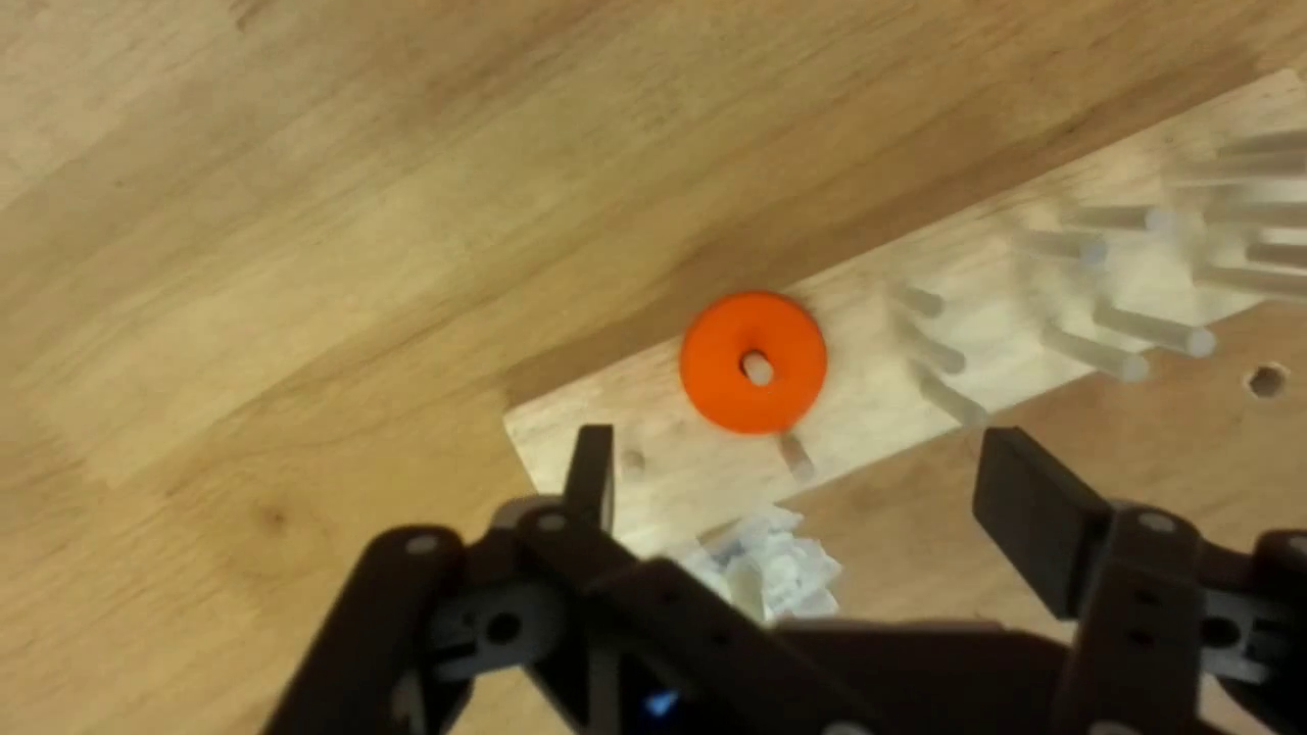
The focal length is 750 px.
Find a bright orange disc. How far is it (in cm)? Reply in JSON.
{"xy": [756, 323], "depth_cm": 18.7}
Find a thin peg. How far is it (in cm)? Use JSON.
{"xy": [1268, 284], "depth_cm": 18.9}
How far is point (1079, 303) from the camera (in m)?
0.20
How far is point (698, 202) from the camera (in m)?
0.20
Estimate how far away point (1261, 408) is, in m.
0.21
